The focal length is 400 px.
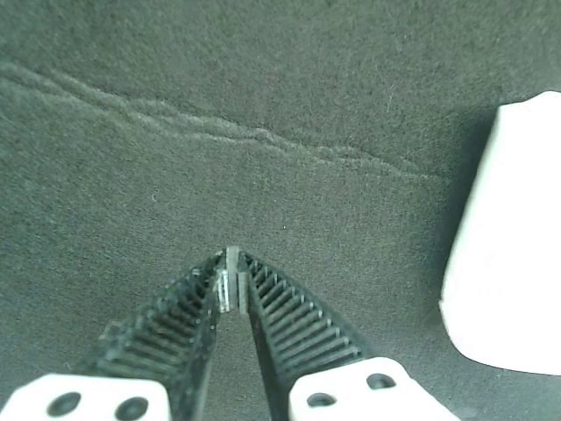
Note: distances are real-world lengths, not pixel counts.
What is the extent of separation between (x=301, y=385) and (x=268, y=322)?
0.93 inches

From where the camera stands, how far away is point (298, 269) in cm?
21.6

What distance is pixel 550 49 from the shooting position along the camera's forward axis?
0.171 m

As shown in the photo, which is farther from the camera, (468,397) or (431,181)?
(468,397)

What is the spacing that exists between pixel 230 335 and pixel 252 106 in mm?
135

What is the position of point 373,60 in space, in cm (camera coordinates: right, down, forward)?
(4.3, -6.0, 16.7)

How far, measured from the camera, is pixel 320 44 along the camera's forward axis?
16.2 centimetres

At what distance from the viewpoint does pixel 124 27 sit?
15.5 cm

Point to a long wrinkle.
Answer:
(220, 127)

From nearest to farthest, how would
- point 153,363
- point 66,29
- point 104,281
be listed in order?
point 153,363, point 66,29, point 104,281

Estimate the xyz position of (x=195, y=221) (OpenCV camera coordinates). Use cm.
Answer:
(-3.7, 0.8, 19.8)

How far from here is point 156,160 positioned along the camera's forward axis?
18.1cm

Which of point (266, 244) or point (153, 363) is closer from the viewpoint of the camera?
point (153, 363)

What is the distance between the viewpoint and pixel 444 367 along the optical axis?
0.265 meters

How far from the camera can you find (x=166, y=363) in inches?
3.26

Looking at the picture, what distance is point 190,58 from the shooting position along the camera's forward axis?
0.529 feet

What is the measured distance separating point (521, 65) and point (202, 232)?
0.536 ft

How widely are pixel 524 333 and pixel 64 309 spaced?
0.833 feet
